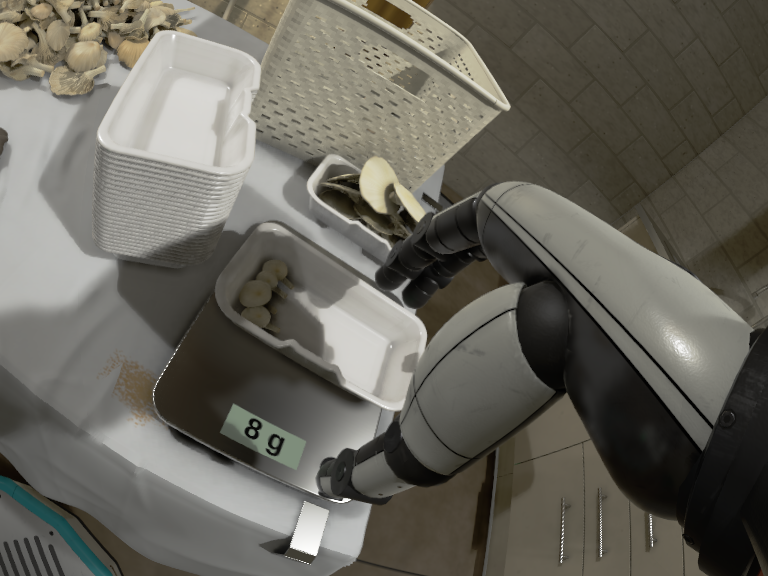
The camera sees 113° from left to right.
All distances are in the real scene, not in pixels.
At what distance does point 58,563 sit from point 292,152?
0.762m

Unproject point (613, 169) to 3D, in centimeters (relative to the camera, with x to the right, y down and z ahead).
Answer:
(139.9, -72.2, 201.8)

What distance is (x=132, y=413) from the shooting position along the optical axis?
21.9 centimetres

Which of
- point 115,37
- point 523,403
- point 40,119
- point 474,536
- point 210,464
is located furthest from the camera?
point 474,536

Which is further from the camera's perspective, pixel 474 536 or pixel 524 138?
pixel 524 138

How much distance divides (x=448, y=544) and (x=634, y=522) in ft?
2.007

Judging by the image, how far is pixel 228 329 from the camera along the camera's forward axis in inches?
10.96

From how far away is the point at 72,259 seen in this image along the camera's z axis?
0.240 metres

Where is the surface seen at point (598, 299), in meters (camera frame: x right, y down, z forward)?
(0.051, 0.003, 0.083)

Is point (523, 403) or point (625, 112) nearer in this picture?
point (523, 403)

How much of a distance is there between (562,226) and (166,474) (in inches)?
10.49

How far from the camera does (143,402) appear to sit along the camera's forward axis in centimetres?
22.7

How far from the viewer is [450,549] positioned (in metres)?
1.079

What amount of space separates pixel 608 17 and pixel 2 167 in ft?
7.613

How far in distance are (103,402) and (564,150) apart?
2386mm

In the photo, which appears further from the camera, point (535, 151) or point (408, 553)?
point (535, 151)

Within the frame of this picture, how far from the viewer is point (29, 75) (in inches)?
10.60

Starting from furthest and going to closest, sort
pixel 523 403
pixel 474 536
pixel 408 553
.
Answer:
pixel 474 536, pixel 408 553, pixel 523 403

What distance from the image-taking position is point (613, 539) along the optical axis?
747 mm

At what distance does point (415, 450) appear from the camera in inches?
4.80

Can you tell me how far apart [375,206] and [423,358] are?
30.2 cm

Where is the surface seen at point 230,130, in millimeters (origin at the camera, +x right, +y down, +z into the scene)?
(-111, -114, 252)

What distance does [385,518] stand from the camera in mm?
1032
